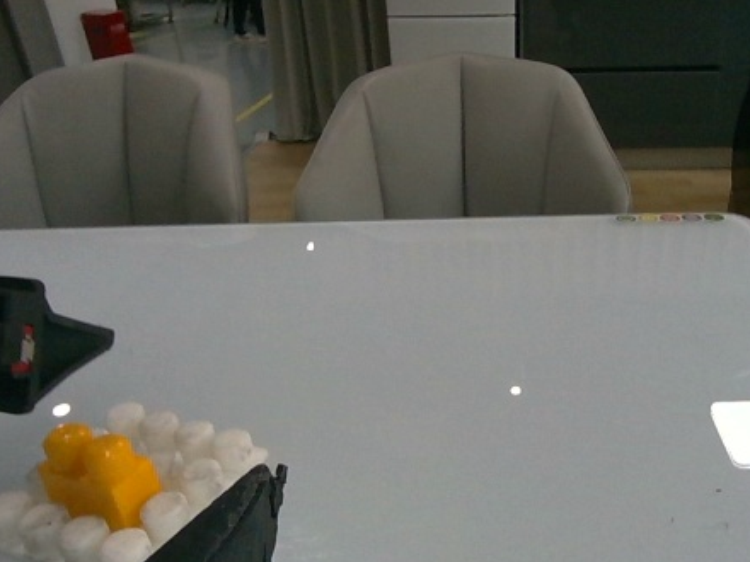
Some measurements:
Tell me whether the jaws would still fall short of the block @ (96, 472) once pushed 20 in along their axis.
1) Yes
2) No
2) No
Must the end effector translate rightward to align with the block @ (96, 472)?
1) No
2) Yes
1) No
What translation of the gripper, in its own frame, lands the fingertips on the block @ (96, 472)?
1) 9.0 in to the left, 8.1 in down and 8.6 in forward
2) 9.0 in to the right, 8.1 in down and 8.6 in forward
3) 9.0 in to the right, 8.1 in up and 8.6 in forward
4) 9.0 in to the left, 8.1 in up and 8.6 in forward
1) 9.0 in to the left, 8.1 in down and 8.6 in forward
